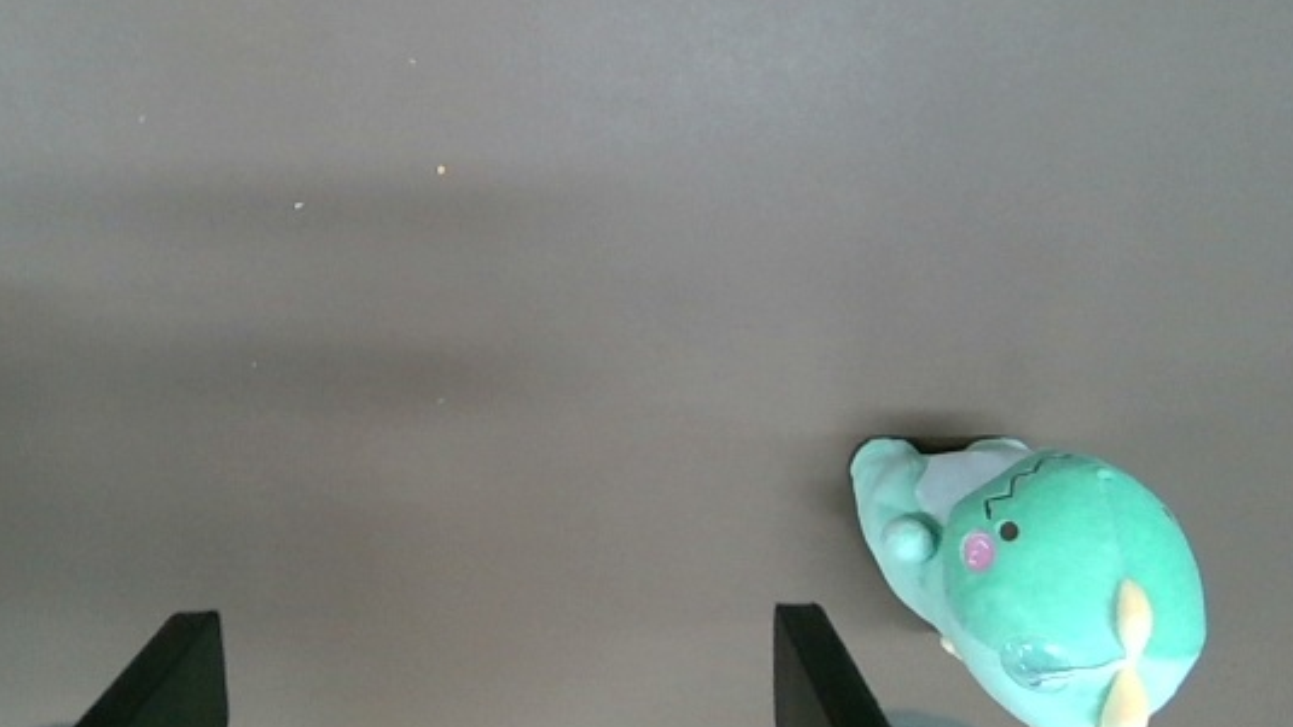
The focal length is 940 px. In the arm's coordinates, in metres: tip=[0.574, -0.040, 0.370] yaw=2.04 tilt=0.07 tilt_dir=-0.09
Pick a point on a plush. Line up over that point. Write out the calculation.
Plush: at (1052, 571)
Going straight down, the gripper lands at: (559, 275)
Error right in the picture ≈ 0.207 m
Error up in the picture ≈ -0.100 m
Picture right, in the arm's axes = (cos(yaw), sin(yaw)) = (cos(2.04), sin(2.04)) = (-0.452, 0.892)
Picture up, in the arm's axes = (-sin(yaw), cos(yaw)) = (-0.892, -0.452)
Move = error right × picture right + error up × picture up = 0.207 × (-0.452, 0.892) + (-0.100) × (-0.892, -0.452) = (-0.004, 0.230) m
Goal = tip + move = (0.574, -0.040) + (-0.004, 0.230) = (0.570, 0.190) m
Distance to move = √((-0.004)² + 0.230²) = 0.230 m
Lined up before moving (within 0.02 m)? 0.230 ≥ 0.02, so no
